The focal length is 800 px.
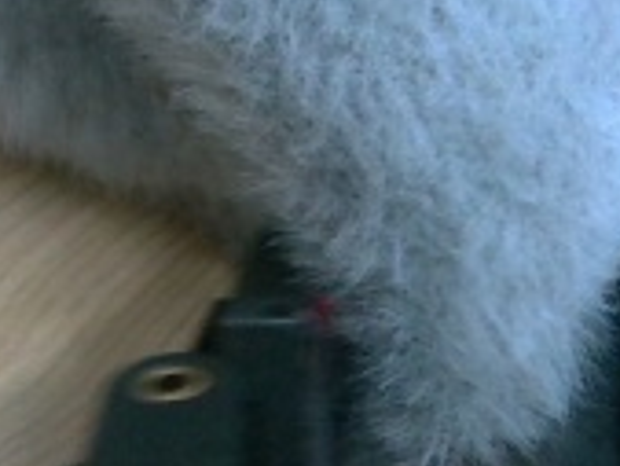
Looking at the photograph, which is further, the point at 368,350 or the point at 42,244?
the point at 42,244

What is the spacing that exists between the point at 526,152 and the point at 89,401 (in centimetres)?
6.0

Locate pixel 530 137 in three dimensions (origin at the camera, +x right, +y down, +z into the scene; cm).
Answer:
(2.3, -1.0, 8.0)

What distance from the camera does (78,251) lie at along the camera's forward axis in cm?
10.9

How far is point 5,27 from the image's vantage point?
92mm

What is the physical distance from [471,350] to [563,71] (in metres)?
0.031

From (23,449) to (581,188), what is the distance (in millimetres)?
70

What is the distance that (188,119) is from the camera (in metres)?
0.088

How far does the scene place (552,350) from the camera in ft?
0.264

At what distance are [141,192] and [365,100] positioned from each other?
0.035 meters

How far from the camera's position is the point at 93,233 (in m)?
0.108

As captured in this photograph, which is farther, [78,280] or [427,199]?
[78,280]

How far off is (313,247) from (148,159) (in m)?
0.025

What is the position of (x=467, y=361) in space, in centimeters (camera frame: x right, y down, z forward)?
(1.6, 1.3, 7.9)

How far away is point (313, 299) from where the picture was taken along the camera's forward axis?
81mm

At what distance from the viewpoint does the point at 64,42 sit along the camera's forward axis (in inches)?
3.61

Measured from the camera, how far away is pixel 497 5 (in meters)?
0.081

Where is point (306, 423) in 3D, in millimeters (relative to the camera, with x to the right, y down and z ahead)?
(0, 18, 74)

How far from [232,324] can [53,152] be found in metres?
0.039

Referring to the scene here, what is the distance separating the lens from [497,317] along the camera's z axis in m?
0.079
